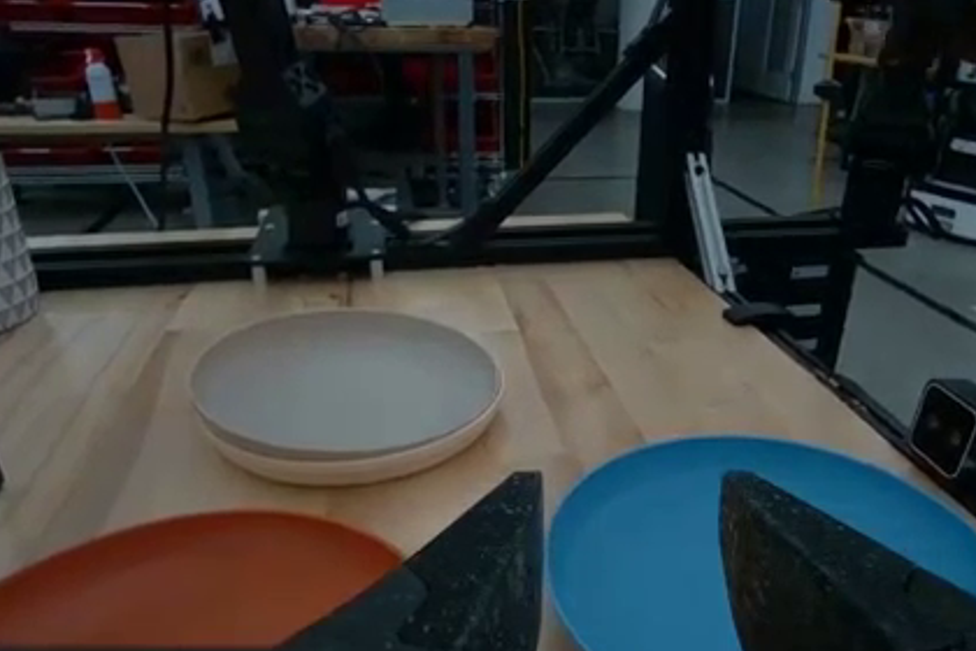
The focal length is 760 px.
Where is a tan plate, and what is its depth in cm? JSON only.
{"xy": [328, 384], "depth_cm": 51.7}
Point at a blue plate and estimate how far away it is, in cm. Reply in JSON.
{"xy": [633, 535], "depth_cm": 36.5}
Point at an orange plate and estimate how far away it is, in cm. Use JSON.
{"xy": [210, 580], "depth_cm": 32.8}
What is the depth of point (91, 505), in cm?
38.8
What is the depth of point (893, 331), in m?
2.778
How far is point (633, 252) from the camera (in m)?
0.791
